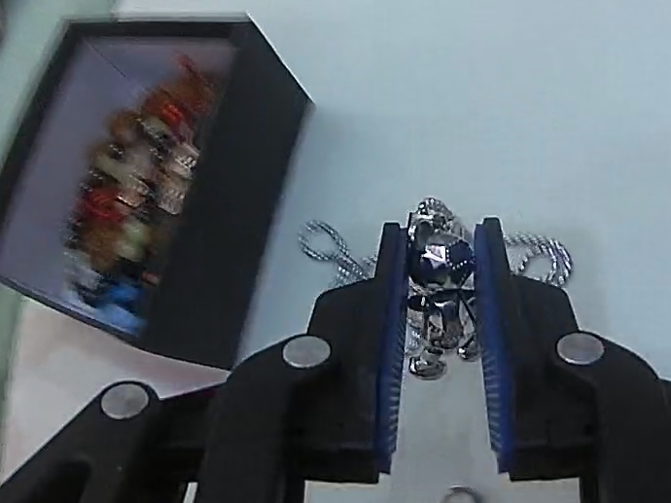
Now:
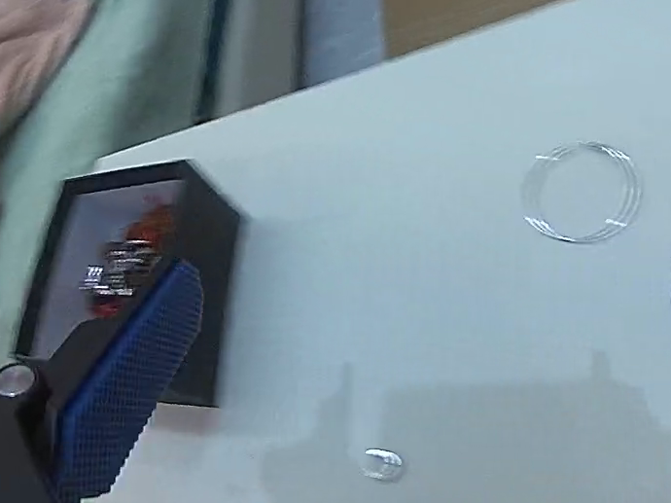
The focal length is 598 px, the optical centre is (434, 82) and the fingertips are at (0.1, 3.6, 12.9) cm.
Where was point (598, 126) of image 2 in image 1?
out of view
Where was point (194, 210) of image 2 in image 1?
[244, 88]
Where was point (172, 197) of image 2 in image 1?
[218, 65]
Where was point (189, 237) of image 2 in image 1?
[233, 127]
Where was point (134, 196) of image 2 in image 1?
[166, 54]
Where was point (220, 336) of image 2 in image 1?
[251, 272]
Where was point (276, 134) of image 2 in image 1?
out of view
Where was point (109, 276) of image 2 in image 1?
[115, 161]
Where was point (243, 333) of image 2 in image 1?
[283, 266]
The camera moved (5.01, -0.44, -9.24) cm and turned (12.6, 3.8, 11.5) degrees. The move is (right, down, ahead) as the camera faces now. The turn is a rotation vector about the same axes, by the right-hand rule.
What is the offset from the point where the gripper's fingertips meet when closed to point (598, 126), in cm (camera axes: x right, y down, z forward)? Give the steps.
Same point in image 1: out of view, so can't triangulate
Depth by eye ≈ 29.8 cm
Right of the camera ≈ 8.4 cm
Down from the camera ≈ 2.3 cm
Offset = (right, down, depth) − fingertips = (8.4, 2.3, 29.8) − (0.1, 3.6, 12.9) = (8.3, -1.3, 16.9) cm
Between the fingers? no
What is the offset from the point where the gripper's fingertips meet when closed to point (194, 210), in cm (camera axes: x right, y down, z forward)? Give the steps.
Same point in image 1: (244, 88)
Lens distortion: too large to triangulate
Depth by eye ≈ 28.0 cm
Right of the camera ≈ -12.2 cm
Down from the camera ≈ 6.5 cm
Offset = (right, down, depth) − fingertips = (-12.2, 6.5, 28.0) − (0.1, 3.6, 12.9) = (-12.3, 2.9, 15.1) cm
Between the fingers? no
